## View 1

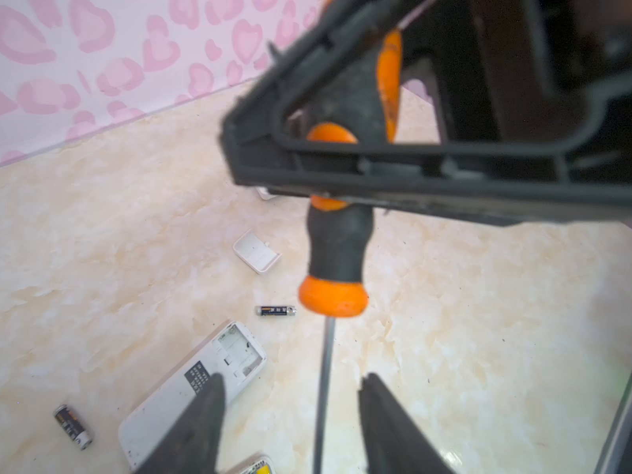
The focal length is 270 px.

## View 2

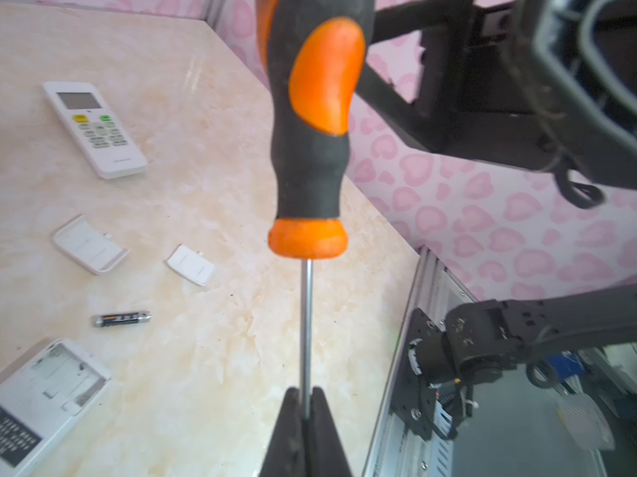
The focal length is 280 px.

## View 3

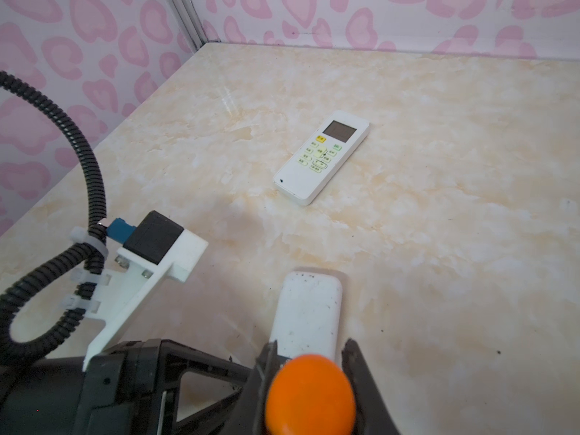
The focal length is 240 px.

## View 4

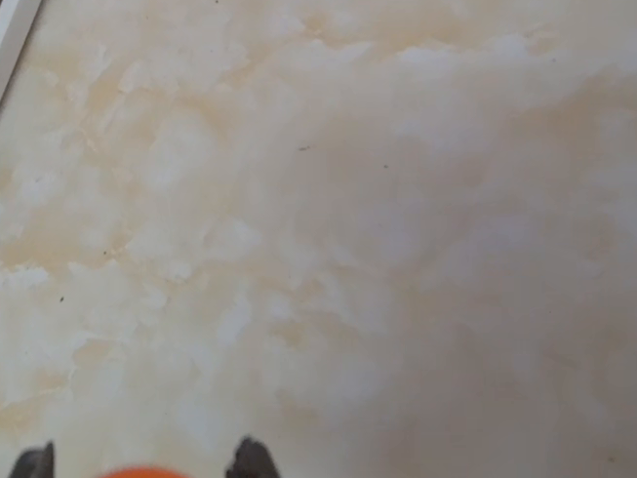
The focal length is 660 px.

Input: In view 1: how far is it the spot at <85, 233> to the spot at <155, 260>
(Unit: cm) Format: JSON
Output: {"estimate_cm": 10.3}
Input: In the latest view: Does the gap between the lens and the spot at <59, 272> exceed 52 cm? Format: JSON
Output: {"estimate": false}
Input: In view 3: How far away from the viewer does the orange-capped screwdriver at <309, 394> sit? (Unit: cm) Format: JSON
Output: {"estimate_cm": 6.6}
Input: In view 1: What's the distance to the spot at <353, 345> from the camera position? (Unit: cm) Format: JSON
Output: {"estimate_cm": 29.5}
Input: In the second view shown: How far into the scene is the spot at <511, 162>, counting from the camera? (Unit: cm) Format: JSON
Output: {"estimate_cm": 12.9}
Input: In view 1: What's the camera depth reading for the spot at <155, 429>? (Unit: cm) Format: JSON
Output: {"estimate_cm": 21.3}
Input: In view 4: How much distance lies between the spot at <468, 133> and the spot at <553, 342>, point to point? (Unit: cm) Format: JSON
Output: {"estimate_cm": 5.3}
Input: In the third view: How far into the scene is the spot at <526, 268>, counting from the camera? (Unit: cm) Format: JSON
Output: {"estimate_cm": 18.8}
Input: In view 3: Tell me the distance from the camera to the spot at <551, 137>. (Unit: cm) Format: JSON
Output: {"estimate_cm": 23.9}
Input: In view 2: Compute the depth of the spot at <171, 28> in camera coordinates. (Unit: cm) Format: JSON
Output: {"estimate_cm": 54.7}
